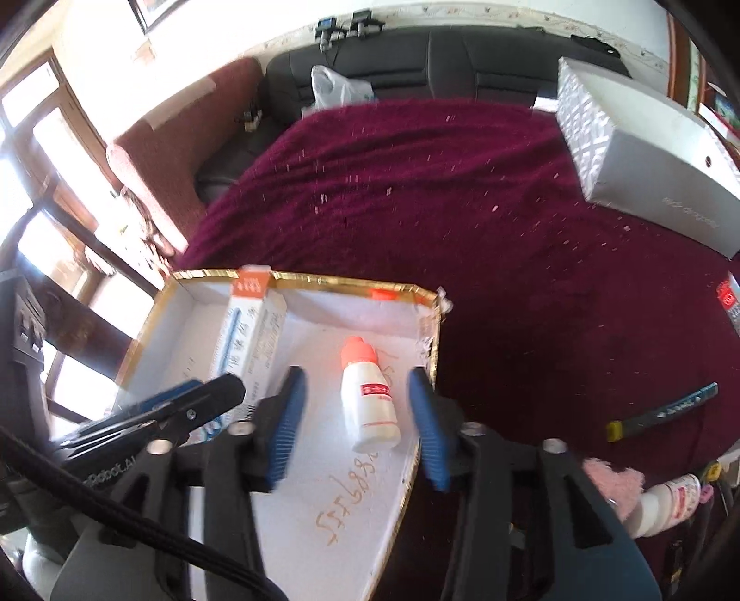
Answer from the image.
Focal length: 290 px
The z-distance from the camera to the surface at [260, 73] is 1.113 m.
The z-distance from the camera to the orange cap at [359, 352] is 0.164 m.
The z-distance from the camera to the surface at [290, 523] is 0.134 m.
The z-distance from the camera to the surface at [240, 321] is 0.184 m.
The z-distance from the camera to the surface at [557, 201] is 0.212 m.
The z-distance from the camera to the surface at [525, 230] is 0.205 m.
